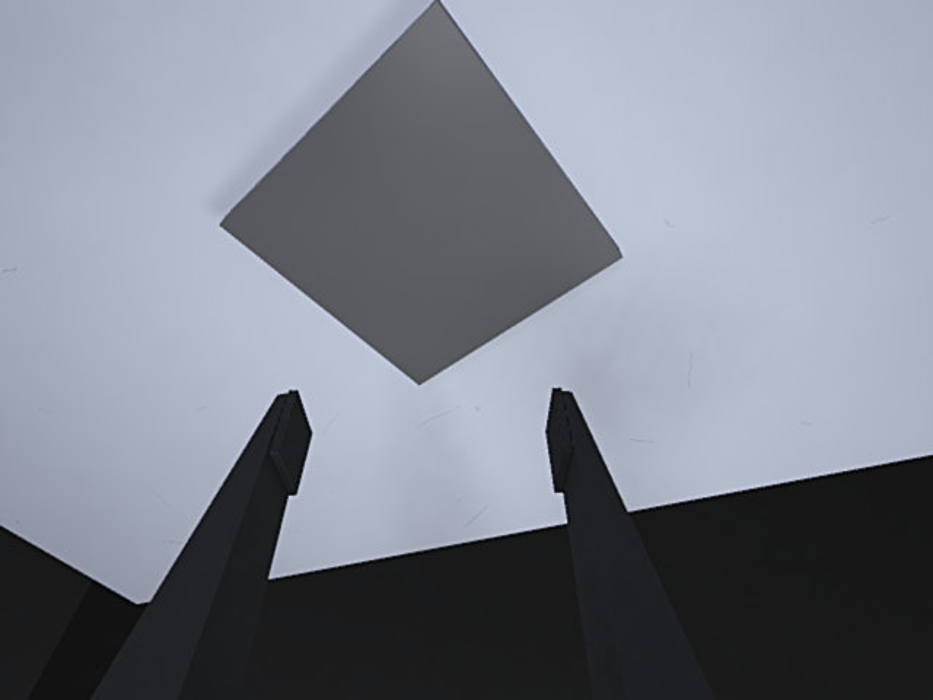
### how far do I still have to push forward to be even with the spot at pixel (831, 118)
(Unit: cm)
8.9 cm

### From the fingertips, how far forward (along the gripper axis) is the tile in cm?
8.0 cm

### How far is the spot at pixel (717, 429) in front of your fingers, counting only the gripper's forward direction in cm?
8.1 cm

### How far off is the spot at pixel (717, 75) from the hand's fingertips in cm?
13.2 cm

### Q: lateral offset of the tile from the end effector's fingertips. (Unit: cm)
0.4 cm to the left

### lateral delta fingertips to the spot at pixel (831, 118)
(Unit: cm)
12.4 cm to the right

